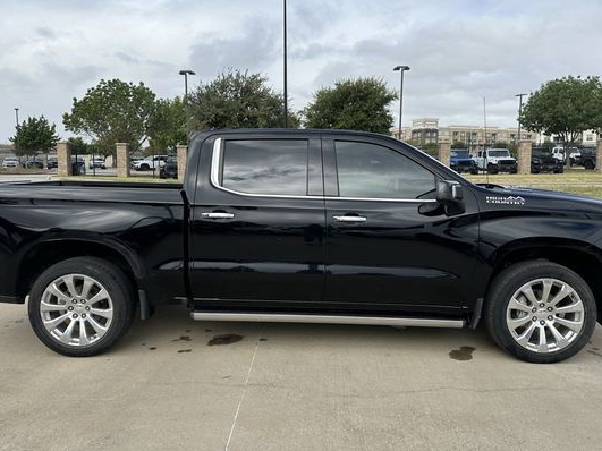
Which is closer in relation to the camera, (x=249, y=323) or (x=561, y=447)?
(x=561, y=447)

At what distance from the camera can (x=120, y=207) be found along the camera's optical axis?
4.48 metres

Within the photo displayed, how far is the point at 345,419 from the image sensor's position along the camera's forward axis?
3536 mm

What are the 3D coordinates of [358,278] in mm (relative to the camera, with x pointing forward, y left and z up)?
(4418, -460, -420)

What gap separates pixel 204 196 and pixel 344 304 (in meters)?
1.43

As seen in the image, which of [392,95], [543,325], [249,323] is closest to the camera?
[543,325]

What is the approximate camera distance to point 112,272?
4.54 metres

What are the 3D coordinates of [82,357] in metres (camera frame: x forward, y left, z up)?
(4.58, 1.82, -1.10)

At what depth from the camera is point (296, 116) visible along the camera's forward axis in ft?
121

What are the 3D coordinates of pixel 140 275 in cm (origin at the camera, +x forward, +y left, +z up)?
(450, 131, -41)

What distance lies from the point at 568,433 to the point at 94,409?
301cm

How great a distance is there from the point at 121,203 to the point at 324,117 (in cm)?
3340

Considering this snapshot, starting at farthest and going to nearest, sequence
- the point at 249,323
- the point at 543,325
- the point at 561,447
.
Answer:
the point at 249,323 → the point at 543,325 → the point at 561,447

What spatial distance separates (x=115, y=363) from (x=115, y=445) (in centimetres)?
136

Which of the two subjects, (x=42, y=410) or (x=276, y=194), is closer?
(x=42, y=410)

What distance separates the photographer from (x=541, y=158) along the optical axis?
36669 mm

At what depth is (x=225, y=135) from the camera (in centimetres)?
471

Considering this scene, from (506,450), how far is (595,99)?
5059 centimetres

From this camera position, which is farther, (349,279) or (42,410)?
(349,279)

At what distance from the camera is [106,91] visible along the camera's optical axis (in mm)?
53811

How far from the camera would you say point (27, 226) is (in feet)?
14.7

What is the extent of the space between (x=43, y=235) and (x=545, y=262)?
160 inches

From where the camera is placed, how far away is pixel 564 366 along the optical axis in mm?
4453
